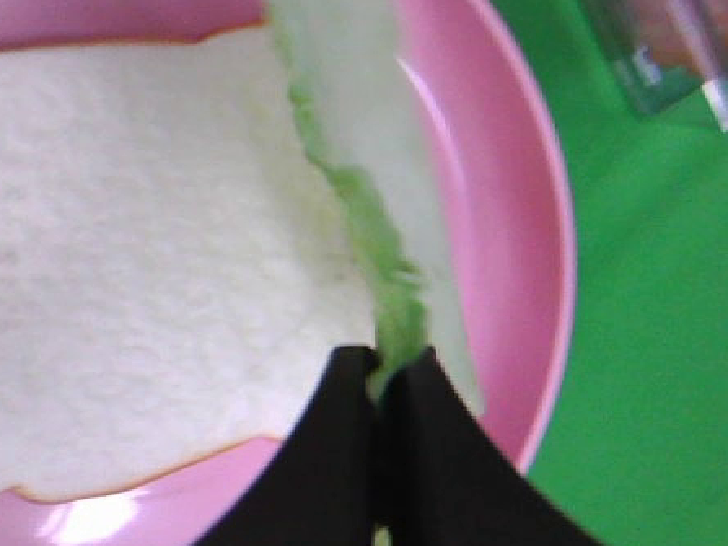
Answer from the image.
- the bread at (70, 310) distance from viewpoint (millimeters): 175
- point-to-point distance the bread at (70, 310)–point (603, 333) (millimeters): 157
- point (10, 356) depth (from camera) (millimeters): 174
